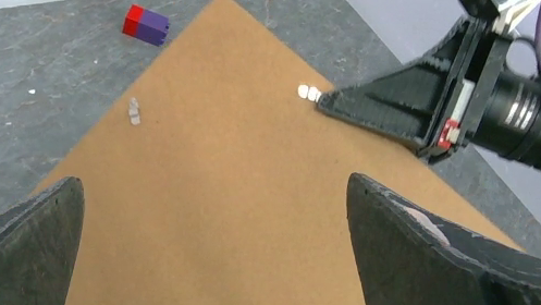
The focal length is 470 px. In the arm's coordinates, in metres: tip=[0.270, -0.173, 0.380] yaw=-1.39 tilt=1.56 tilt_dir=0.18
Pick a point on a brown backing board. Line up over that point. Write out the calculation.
Brown backing board: at (217, 294)
Going straight down, the gripper lands: below the image
Gap right in the image ~ 0.065 m
Gap up in the image ~ 0.041 m
Image right, in the arm's axes = (cos(yaw), sin(yaw)) = (cos(-1.39), sin(-1.39)) = (0.180, -0.984)
Image up, in the arm's axes = (-sin(yaw), cos(yaw)) = (0.984, 0.180)
Move = gap right * image right + gap up * image up = 0.065 * (0.180, -0.984) + 0.041 * (0.984, 0.180) = (0.052, -0.057) m
Goal = tip + move = (0.270, -0.173) + (0.052, -0.057) = (0.322, -0.230) m
Distance to move = sqrt(0.052**2 + (-0.057)**2) = 0.077 m
Lined up to begin with (within 0.02 m)? 0.077 >= 0.02, so no
